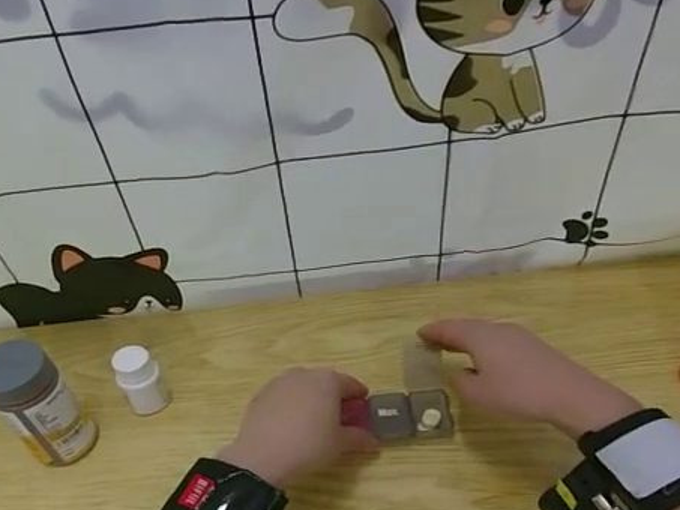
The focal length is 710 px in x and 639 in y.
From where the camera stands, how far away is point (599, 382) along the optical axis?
0.407m

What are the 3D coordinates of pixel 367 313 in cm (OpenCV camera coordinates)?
(2.2, 5.5, 60.8)

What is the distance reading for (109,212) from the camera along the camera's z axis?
542mm

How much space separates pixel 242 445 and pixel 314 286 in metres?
0.239

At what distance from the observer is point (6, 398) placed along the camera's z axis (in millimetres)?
439

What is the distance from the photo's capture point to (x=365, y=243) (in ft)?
1.942

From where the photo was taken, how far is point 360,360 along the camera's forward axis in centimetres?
56.5

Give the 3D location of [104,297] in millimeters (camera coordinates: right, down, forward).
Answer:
(-206, 40, 609)

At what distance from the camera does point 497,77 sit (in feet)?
1.621

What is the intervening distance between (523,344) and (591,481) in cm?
9.5

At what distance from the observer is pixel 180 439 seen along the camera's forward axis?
524mm

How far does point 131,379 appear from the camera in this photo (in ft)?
1.672

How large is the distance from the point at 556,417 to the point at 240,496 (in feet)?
0.587

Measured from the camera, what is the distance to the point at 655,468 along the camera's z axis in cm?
34.9

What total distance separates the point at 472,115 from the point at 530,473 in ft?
0.886

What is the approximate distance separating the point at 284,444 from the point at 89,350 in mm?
282

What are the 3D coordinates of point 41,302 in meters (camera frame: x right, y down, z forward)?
(-0.263, 0.044, 0.606)
